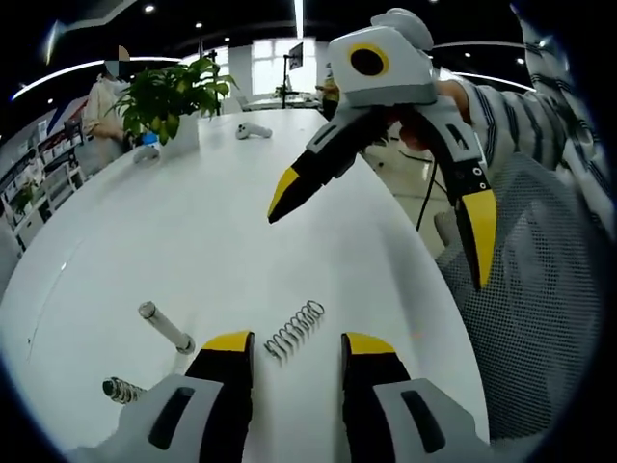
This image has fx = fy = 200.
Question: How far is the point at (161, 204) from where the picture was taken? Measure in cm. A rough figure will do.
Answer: Maybe 29 cm.

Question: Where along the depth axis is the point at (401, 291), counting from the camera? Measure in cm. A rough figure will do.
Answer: The depth is 17 cm.

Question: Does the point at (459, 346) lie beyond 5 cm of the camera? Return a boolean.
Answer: true

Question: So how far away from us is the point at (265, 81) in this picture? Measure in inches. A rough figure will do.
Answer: The point at (265, 81) sits about 150 in away.

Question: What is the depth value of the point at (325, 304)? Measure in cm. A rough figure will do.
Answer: Roughly 16 cm from the viewpoint.

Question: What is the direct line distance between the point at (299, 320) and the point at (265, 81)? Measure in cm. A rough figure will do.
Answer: ~546 cm

